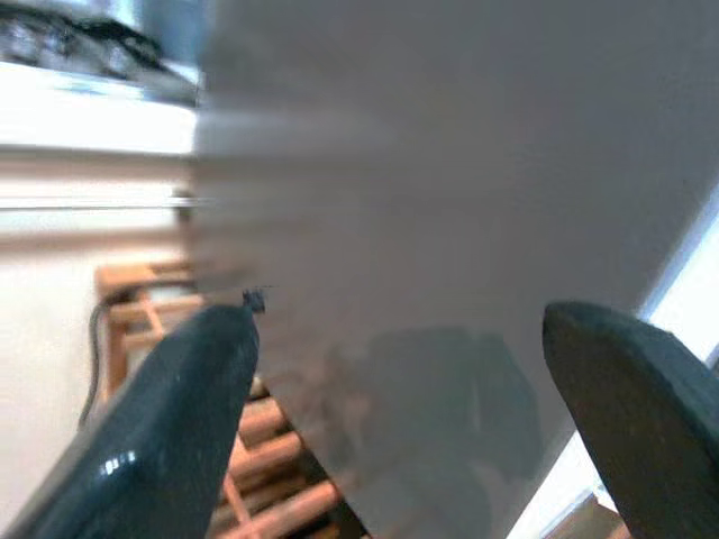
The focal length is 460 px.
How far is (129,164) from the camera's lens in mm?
445

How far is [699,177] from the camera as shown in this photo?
12.7cm

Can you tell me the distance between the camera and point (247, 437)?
34.3 cm

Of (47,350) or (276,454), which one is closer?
(276,454)

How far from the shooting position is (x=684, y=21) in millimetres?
125

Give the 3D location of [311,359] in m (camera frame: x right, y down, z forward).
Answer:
(-0.036, 0.058, 0.304)

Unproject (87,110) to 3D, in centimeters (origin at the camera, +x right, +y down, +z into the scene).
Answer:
(-24.9, -14.4, 40.4)

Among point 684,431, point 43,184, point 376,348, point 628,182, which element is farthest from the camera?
point 43,184

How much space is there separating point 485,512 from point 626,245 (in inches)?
5.33

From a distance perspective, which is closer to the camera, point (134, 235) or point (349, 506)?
point (349, 506)

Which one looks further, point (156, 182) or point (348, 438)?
point (156, 182)

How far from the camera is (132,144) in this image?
0.433 m

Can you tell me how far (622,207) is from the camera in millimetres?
143

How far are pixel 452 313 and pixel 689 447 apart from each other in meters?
0.142

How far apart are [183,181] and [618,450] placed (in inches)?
17.17

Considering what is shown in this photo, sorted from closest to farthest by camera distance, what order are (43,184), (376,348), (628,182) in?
(628,182), (376,348), (43,184)

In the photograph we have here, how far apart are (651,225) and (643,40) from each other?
0.176ft

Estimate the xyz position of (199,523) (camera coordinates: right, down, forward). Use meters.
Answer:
(-0.026, 0.039, 0.070)

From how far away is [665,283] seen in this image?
0.138m

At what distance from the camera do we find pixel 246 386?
8.8 cm

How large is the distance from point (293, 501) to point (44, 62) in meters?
0.463

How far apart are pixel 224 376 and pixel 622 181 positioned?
131 mm

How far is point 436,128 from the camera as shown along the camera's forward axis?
19.7cm
